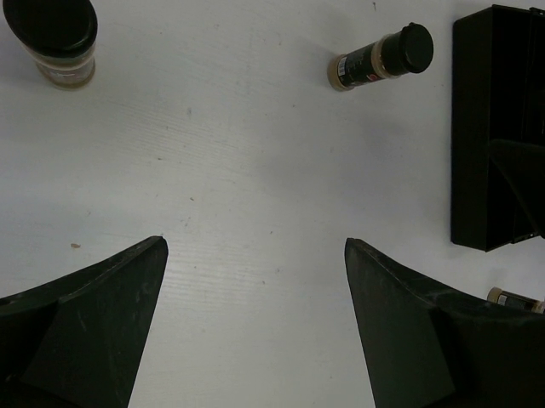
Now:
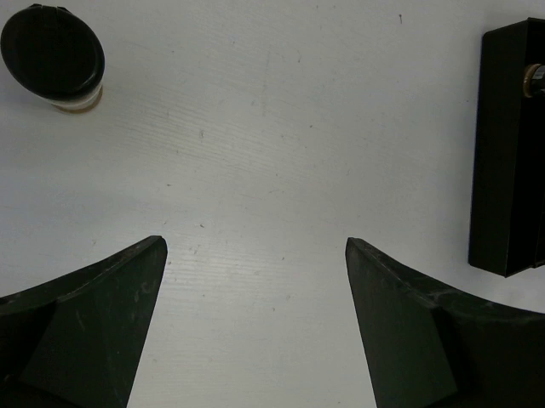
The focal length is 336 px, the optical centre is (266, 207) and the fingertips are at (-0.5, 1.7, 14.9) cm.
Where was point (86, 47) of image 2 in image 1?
[80, 7]
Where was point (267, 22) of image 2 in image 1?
[249, 7]
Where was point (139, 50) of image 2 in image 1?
[129, 31]
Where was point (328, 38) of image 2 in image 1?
[306, 23]
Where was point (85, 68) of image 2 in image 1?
[79, 28]
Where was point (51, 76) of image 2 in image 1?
[48, 33]
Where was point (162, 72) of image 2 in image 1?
[151, 52]
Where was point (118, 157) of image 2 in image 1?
[110, 131]
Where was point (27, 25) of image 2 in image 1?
out of view
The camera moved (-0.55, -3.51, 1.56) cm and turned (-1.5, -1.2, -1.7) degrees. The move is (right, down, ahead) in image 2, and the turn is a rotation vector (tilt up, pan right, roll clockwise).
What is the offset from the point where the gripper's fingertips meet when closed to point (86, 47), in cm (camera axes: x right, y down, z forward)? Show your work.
In image 1: (80, 7)
Lens distortion: small
With the camera's turn undone = (80, 7) rotated by (1.5, 1.2, 1.7) degrees = (92, -8)
Shift in y = -8 − 47 = -55 px
Pixels from centre = -8 − 207 = -215 px
Depth = (focal length × move down − pixels from centre × move ahead) / shift = (336 × (-3.51) − (-215) × 1.56) / (-55) = (-1179.36 − (-335.4)) / (-55) = -843.96 / (-55) = 15.3 cm
Right of the camera ≈ -8.3 cm
Down from the camera ≈ -7.5 cm
Offset = (right, down, depth) − fingertips = (-8.3, -7.5, 15.3) − (-0.5, 1.7, 14.9) = (-7.8, -9.2, 0.4) cm
Is that point where the fingertips would close? no
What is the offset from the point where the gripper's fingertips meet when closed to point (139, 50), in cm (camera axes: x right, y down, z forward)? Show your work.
In image 1: (129, 31)
Lens distortion: small
With the camera's turn undone = (129, 31) rotated by (1.5, 1.2, 1.7) degrees = (141, 17)
Shift in y = 17 − 50 = -33 px
Pixels from centre = 17 − 207 = -190 px
Depth = (focal length × move down − pixels from centre × move ahead) / shift = (336 × (-3.51) − (-190) × 1.56) / (-33) = (-1179.36 − (-296.4)) / (-33) = -882.96 / (-33) = 26.8 cm
Right of the camera ≈ -10.3 cm
Down from the camera ≈ -12.7 cm
Offset = (right, down, depth) − fingertips = (-10.3, -12.7, 26.8) − (-0.5, 1.7, 14.9) = (-9.8, -14.4, 11.9) cm
Is that point where the fingertips would close? no
